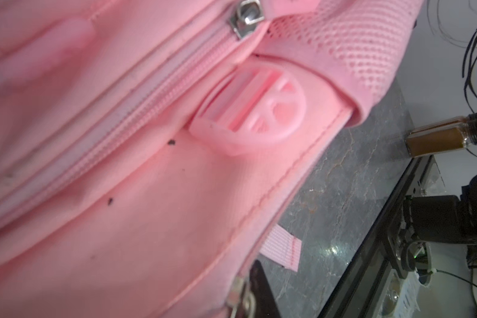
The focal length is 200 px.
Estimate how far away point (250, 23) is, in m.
0.075
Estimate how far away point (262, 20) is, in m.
0.077
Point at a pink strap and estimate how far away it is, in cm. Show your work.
Location: (280, 249)
Edge pixels: (277, 262), (293, 235)
Size in pixels = √((293 − 277)² + (262 − 235)²) = 31 px
Physical size ≈ 2.7 cm
Depth = focal length × physical size ÷ size in pixels = 200 × 2.7 ÷ 31 = 17.4 cm
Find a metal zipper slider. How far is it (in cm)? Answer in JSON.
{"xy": [240, 301], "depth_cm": 6.9}
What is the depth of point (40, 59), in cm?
6.7
